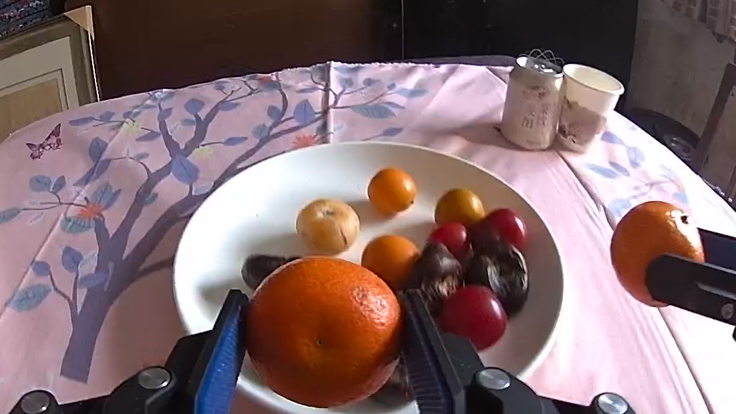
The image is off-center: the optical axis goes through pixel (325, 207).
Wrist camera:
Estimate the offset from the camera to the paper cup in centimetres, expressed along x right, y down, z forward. (27.6, -11.1, 35.1)
